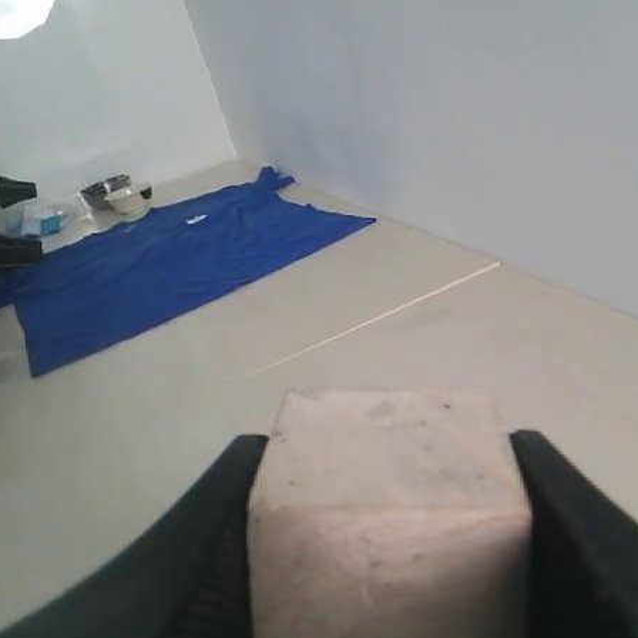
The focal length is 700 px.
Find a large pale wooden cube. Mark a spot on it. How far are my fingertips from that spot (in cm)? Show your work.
Where the fingertips would meet: at (388, 487), depth ≈ 12.0 cm
Large pale wooden cube: at (389, 513), depth ≈ 8.8 cm
Forward = object depth − fingertip depth = 8.8 − 12.0 = -3.2 cm
Right of the fingertips ≈ 0.0 cm
Down from the fingertips ≈ -0.6 cm
Distance = √(forward² + right² + down²) = √((-3.2)² + 0.0² + (-0.6)²) = 3.3 cm
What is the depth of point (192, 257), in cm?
137.1
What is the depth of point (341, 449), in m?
0.103
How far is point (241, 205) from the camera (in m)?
1.642
